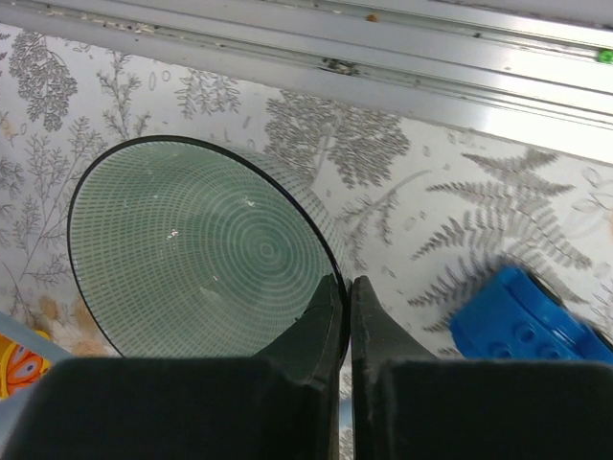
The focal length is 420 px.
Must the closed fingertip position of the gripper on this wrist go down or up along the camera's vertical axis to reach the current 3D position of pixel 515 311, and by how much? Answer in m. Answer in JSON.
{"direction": "down", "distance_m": 0.022}

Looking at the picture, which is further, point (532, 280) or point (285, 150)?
point (285, 150)

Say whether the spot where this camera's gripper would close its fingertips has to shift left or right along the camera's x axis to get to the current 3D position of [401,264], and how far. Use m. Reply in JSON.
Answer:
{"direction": "right", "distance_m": 0.044}

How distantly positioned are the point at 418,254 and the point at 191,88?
18.0 centimetres

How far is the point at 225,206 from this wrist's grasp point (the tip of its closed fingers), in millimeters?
70

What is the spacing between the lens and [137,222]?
0.176 metres

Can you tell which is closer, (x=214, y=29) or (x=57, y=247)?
(x=214, y=29)

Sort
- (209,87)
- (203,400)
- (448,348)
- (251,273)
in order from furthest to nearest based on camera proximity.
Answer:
(209,87), (448,348), (251,273), (203,400)

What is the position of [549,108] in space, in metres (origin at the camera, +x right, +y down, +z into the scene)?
(0.130, -0.065, 0.210)

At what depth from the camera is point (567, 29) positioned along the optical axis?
0.199 m

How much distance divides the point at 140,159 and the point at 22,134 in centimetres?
24.2

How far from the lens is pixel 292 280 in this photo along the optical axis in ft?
0.614

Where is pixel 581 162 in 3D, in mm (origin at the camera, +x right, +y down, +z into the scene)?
(148, -36, 208)

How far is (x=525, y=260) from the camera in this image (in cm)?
22.6

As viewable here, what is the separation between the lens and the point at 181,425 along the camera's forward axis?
0.103 feet

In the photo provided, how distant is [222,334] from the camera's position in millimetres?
191

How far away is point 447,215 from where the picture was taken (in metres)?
0.237

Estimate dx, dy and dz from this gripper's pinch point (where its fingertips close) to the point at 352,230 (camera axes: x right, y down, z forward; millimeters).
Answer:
(15, -20, 110)

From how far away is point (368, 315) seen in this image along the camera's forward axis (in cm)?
10.1

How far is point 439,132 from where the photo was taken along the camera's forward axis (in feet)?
0.753

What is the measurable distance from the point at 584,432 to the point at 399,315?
0.782 feet

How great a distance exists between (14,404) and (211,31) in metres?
0.252

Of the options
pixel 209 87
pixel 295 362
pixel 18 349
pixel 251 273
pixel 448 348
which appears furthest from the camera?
pixel 18 349

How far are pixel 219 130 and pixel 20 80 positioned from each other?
0.165 m

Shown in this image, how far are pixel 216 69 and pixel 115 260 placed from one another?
0.149 m

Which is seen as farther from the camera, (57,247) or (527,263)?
(57,247)

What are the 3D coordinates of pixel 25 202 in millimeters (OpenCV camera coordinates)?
(-219, -21, 347)
